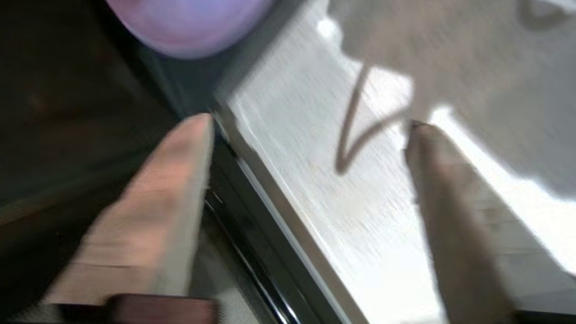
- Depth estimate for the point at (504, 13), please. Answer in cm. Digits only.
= 18.3
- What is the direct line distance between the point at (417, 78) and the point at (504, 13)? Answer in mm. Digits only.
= 55
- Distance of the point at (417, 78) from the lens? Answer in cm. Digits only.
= 22.1
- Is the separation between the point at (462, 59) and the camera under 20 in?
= yes
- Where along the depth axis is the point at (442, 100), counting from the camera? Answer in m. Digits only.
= 0.218
